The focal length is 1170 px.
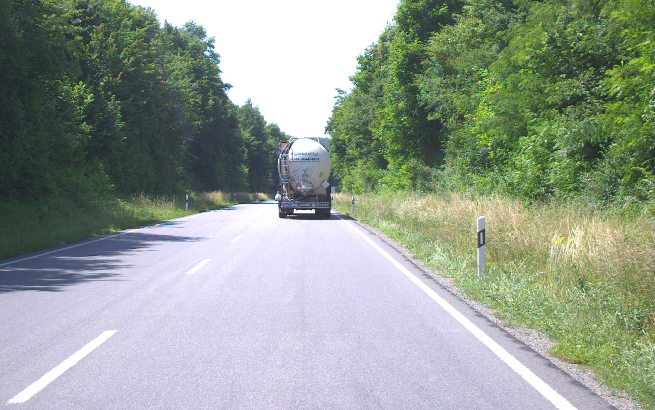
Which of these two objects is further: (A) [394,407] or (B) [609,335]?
(B) [609,335]

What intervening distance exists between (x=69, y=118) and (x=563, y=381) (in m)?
48.2

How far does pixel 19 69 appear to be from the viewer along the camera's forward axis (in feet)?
143

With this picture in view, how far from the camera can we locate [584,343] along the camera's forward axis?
11.5 metres

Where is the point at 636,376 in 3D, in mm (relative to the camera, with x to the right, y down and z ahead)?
(2479, 1387, 9299)

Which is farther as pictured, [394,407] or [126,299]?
[126,299]

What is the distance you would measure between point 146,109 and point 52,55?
29.3 m

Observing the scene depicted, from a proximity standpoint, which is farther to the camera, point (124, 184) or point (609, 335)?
point (124, 184)

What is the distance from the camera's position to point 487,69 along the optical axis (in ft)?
147

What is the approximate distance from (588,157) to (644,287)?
18.6 meters

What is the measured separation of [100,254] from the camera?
83.6ft

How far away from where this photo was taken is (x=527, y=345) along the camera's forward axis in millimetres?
11137

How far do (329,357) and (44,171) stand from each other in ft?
119

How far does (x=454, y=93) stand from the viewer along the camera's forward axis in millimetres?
53594

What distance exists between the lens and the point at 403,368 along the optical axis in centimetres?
976

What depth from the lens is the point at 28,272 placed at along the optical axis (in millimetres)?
20285

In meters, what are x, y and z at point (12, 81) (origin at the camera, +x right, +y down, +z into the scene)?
(-11.57, -4.38, 43.18)

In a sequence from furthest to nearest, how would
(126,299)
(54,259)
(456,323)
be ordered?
(54,259)
(126,299)
(456,323)

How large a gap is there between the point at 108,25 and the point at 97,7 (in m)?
2.65

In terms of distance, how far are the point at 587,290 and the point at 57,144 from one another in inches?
1390

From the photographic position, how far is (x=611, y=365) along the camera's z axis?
1017 centimetres

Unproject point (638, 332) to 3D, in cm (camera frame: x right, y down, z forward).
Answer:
(317, 132, 1182)

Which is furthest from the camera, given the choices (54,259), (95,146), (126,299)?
(95,146)
